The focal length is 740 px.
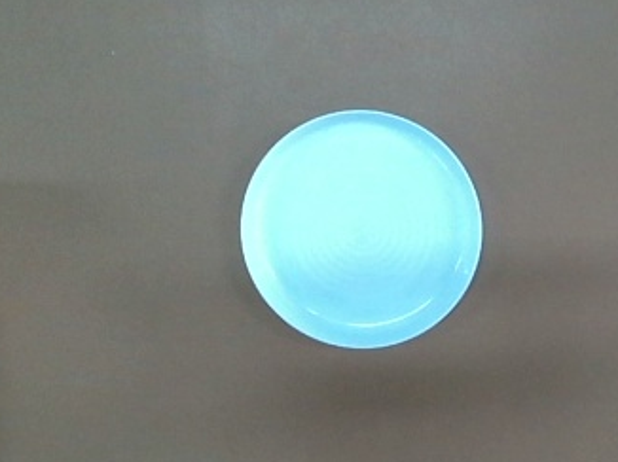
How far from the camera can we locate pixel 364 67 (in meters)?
0.568

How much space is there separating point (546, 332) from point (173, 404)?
1.037 ft

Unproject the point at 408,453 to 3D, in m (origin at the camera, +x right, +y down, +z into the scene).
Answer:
(0.085, 0.190, 0.609)

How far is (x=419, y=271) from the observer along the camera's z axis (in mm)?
583

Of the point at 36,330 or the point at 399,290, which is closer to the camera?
the point at 399,290

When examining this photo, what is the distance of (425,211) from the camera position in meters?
0.577

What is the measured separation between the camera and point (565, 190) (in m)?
0.564

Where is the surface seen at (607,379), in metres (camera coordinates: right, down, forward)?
(0.251, 0.125, 0.581)

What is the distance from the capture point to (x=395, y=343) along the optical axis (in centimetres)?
59.7

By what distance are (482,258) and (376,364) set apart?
124 millimetres

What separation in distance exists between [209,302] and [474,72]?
0.908 feet

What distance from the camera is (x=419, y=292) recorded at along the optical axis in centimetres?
58.6

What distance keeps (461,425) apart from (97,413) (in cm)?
30.4

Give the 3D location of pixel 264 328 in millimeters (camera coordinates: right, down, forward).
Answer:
(-35, 80, 607)

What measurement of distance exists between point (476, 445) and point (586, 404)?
0.100 meters

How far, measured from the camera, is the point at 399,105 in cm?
56.9

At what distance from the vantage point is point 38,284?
2.037 feet

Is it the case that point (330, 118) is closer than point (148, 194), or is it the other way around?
point (330, 118)

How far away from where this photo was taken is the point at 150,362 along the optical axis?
62.1cm

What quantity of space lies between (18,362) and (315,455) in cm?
25.5

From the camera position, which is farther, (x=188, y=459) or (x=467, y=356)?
(x=188, y=459)
